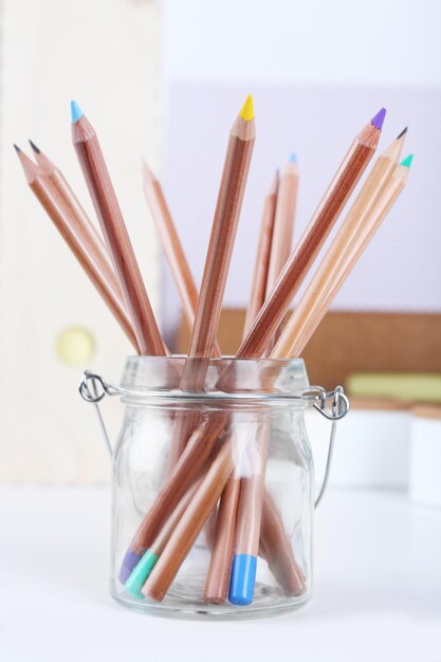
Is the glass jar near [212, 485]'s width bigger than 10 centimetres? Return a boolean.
false
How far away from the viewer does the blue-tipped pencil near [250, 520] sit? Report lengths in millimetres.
~481 millimetres
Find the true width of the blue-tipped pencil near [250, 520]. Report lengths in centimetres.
~0.7 centimetres
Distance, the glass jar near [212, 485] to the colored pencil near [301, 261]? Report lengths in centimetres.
~8.1 centimetres
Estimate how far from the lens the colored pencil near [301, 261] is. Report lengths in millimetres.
~477 millimetres
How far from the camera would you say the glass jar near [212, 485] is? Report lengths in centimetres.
~48.1 centimetres
